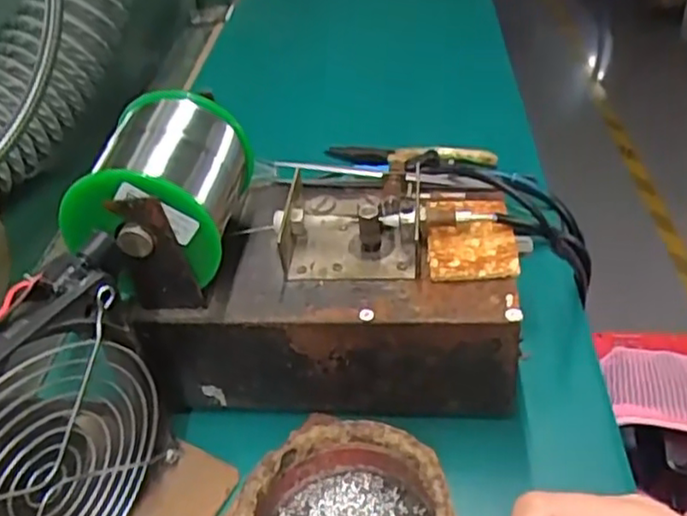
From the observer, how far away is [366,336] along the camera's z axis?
30.3 centimetres

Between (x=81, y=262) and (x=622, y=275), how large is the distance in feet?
4.967

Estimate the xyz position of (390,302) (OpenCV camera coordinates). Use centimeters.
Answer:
(2.1, 2.0, 30.4)

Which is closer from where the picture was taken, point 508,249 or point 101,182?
point 101,182

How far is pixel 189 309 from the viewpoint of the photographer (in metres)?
0.312

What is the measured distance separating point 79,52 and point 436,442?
410 mm

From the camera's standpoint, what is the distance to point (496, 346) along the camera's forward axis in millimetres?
299

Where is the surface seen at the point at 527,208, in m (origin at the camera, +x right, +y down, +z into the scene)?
(0.091, -0.024, 0.336)

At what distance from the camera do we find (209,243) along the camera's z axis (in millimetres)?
290

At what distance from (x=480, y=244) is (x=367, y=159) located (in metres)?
0.210

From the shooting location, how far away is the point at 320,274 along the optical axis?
0.321 metres

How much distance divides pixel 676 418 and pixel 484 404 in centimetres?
31.8

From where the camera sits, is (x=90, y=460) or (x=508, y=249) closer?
(x=90, y=460)

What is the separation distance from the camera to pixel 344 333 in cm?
30.3

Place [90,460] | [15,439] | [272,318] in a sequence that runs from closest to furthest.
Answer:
[15,439], [90,460], [272,318]

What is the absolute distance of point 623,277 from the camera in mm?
1572

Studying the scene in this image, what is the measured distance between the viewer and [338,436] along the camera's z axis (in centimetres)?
29.3

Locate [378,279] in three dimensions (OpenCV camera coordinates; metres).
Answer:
(0.016, 0.010, 0.316)

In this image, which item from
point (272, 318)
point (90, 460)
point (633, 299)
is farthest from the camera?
point (633, 299)

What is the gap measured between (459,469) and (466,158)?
9.61 inches

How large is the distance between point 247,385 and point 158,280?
7.1cm

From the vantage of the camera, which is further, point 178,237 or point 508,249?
point 508,249

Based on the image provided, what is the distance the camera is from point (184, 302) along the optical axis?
0.312m
